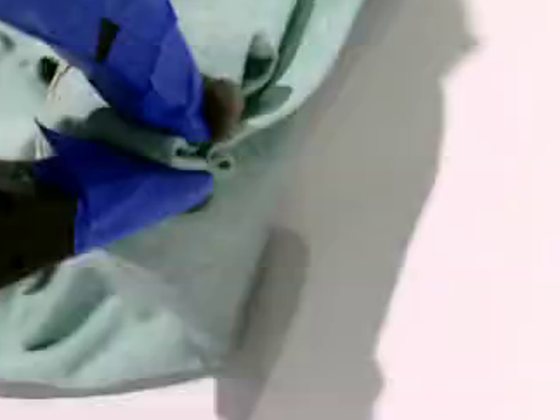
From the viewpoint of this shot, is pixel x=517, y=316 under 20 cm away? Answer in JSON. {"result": true}
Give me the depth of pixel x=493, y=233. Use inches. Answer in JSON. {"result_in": 6.0}
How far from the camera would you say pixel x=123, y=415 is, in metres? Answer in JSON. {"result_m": 0.181}
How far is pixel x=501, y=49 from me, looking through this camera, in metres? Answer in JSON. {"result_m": 0.160}
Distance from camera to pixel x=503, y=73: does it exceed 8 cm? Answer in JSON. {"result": true}
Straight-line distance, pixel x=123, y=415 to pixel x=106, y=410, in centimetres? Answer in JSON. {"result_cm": 0.5}
